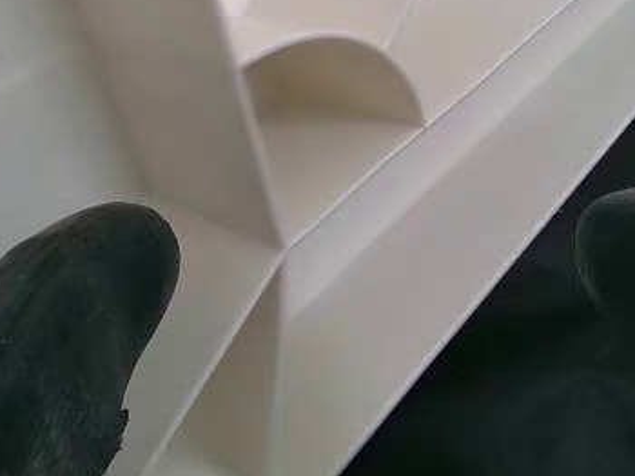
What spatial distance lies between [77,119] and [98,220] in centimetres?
2.5

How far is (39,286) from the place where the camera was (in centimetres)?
7.1

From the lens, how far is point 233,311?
108mm

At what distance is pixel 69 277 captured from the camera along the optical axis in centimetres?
7.5

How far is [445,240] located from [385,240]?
15mm

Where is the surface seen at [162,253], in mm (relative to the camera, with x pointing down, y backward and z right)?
(2, -94, -20)

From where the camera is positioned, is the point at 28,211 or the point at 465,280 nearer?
the point at 28,211

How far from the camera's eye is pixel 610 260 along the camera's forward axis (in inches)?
3.63

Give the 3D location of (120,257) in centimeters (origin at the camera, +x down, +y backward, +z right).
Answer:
(0.2, -8.5, -2.3)

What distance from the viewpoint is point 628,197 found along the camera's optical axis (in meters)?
0.092

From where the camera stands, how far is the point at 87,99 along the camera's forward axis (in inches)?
3.99

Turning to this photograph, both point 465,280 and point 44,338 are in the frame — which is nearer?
point 44,338

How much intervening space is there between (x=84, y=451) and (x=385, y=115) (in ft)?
0.266

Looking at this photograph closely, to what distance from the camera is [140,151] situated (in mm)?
109

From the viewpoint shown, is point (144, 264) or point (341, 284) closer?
point (144, 264)

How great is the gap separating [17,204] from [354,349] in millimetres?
78

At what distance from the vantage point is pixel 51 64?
0.097 m
